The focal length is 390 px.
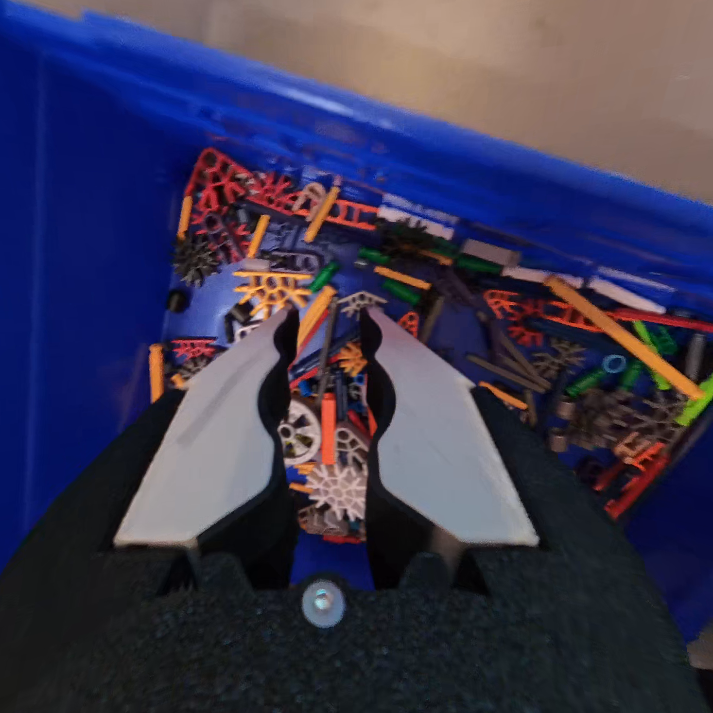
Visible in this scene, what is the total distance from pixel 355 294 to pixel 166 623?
0.153 m

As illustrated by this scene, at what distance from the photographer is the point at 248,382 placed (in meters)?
0.095

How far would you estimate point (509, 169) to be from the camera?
0.078 m

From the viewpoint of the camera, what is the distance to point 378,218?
17.3cm

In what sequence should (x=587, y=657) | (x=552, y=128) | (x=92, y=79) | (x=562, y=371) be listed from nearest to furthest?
(x=587, y=657), (x=92, y=79), (x=552, y=128), (x=562, y=371)

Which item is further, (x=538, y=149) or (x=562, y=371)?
(x=562, y=371)

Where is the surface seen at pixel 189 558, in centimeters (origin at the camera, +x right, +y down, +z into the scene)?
(-2.7, 3.2, 6.0)

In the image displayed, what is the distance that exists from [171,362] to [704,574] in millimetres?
260

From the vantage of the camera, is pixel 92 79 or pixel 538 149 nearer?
pixel 92 79

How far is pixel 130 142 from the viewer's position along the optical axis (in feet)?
0.447

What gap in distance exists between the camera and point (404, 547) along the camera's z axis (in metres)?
0.072

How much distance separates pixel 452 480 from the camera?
0.074 m

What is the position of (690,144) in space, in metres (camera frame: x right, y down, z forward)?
(0.131, -0.084, 0.163)

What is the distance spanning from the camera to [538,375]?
19.1 centimetres

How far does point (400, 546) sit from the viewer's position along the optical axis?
7.2 centimetres

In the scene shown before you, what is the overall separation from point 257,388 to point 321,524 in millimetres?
154

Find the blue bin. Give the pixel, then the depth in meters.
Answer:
(67,239), 0.125 meters

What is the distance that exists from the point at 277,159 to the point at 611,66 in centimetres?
13.3
